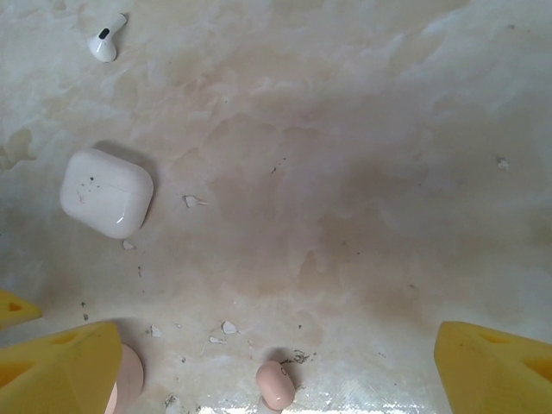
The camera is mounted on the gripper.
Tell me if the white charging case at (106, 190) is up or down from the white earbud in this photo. Down.
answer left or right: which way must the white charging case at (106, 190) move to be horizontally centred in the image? Right.
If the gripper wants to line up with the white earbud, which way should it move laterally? Left.
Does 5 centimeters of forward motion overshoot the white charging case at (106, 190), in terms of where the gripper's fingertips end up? Nope.
